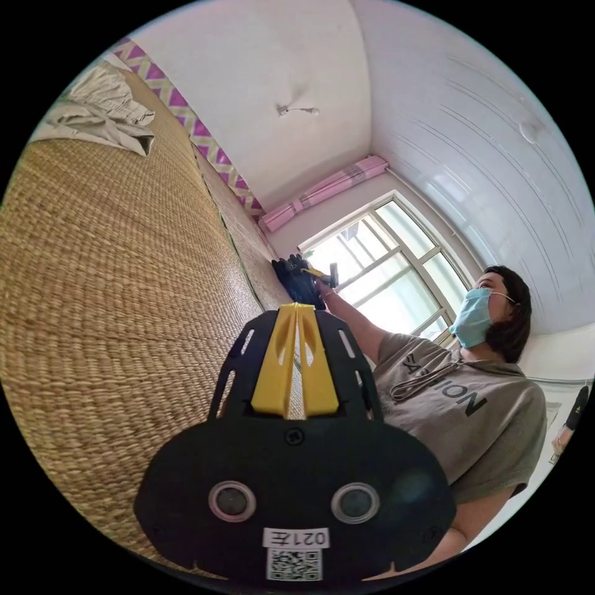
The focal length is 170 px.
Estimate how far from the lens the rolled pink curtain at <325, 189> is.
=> 2.62 metres
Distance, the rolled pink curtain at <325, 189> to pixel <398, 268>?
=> 1.83 metres
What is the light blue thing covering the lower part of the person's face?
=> A face mask
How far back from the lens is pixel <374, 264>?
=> 2.71 metres
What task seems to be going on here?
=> Someone seems to be using hand-held grippers over a woven mat, perhaps to handle the clothing lying on it.
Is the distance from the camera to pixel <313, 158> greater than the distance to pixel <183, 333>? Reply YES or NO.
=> YES
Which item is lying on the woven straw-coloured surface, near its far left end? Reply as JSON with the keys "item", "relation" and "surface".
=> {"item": "crumpled beige garment", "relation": "on", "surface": "woven straw-coloured mat"}
